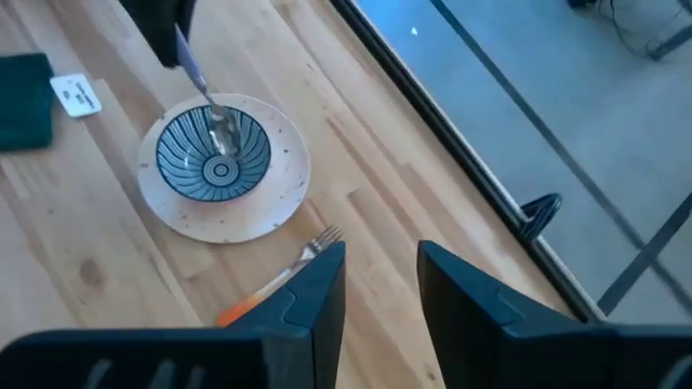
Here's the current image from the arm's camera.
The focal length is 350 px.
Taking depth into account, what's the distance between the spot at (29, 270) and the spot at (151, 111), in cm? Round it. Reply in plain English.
Measured point to point, the spot at (29, 270) and the spot at (151, 111) are 22 centimetres apart.
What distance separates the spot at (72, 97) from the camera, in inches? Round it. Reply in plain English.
Along the camera's viewing axis, the spot at (72, 97) is 17 inches out.
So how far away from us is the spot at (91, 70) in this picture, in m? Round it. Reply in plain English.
Relative to the camera, the spot at (91, 70) sits at a depth of 0.44 metres.
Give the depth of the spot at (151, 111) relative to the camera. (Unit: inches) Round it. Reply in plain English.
Seen from the camera, the spot at (151, 111) lies at a depth of 18 inches.
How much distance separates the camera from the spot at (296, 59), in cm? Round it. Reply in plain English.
The camera is separated from the spot at (296, 59) by 54 centimetres.
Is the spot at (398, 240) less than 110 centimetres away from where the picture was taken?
yep
